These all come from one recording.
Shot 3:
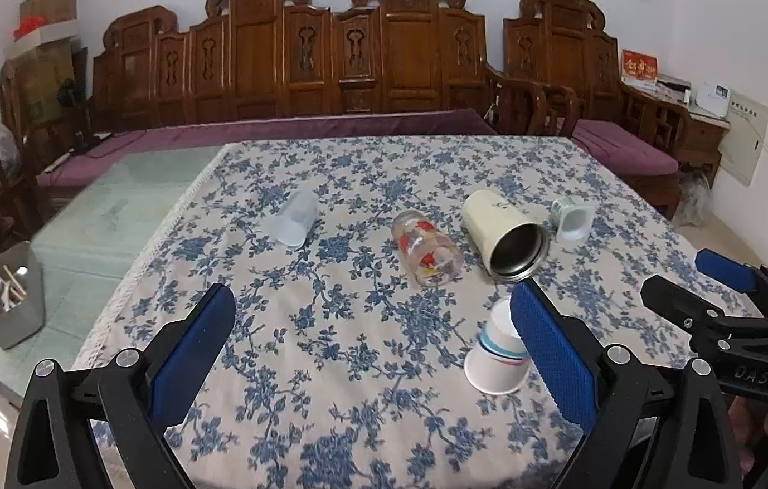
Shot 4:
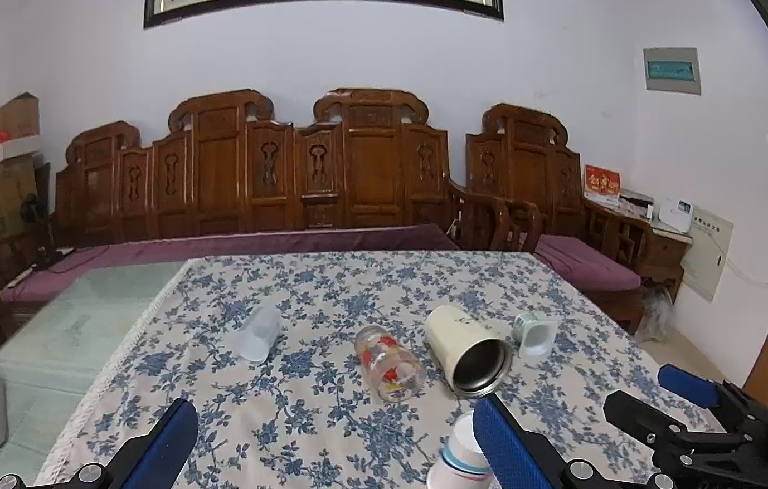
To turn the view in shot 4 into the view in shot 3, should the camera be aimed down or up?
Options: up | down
down
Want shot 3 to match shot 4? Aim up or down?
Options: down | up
up
